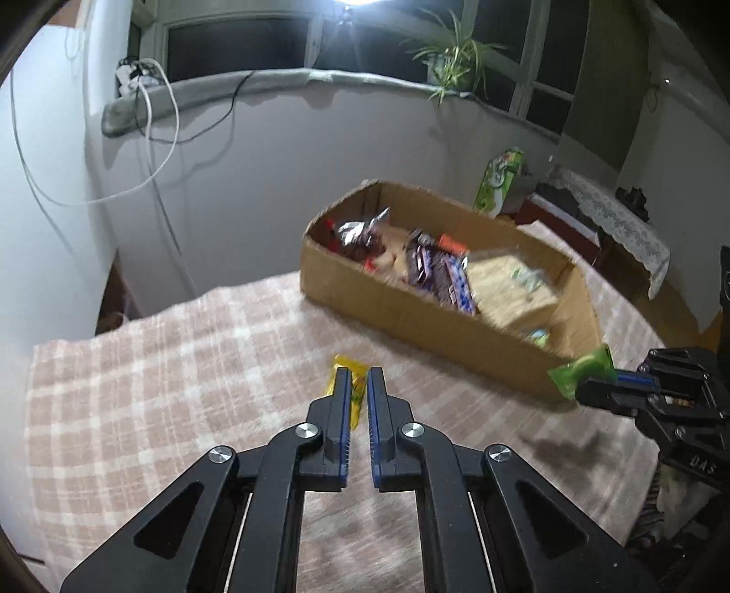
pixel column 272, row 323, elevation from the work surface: 0.0 in
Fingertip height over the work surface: 2.4 in
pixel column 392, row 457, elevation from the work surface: 3.8 in
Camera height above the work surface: 7.0 in
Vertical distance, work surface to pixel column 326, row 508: 0.0 in
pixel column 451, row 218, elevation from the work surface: 1.7 in
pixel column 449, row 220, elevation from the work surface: 1.5 in
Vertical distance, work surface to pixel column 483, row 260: 1.8 in
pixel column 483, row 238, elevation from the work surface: 1.4 in
